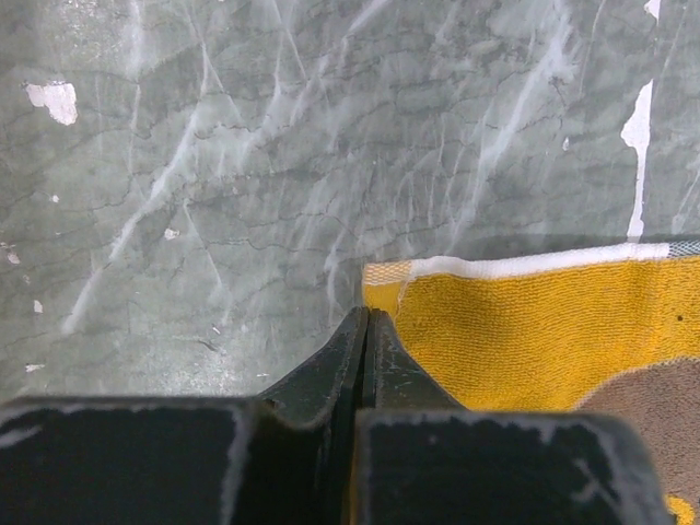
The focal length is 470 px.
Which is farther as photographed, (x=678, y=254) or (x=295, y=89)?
(x=678, y=254)

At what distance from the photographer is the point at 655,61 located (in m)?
0.145

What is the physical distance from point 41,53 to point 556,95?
0.492 ft

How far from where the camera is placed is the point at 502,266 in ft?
0.519

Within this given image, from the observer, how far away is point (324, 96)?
14.2 centimetres

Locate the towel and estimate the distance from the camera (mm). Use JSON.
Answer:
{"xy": [584, 317], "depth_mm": 165}

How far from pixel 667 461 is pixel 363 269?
5.98 inches

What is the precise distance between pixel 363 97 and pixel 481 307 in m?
0.080

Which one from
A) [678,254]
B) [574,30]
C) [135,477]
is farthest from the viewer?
[678,254]

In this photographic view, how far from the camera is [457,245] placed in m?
0.157

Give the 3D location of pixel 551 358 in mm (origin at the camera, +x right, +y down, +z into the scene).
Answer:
(75, 35, 169)

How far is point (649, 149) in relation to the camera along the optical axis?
0.498ft

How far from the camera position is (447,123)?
0.146 metres

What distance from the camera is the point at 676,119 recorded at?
15.0 centimetres

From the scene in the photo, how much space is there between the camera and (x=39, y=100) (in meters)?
0.138

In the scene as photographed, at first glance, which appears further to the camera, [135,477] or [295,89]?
[295,89]

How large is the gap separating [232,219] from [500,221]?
8.7 cm

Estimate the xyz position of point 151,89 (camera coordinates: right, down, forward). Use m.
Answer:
(-0.056, -0.049, 0.139)
